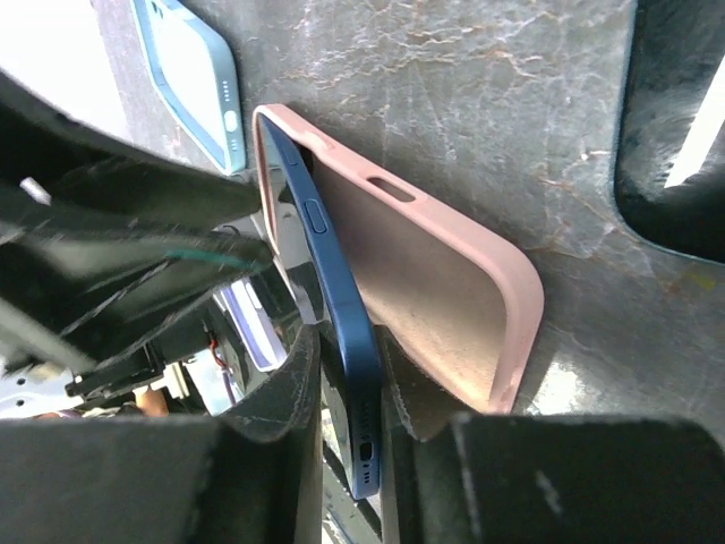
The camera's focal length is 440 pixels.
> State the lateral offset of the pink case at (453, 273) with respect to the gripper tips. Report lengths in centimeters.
2.9 centimeters to the right
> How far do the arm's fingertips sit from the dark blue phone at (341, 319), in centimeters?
4.5 centimeters
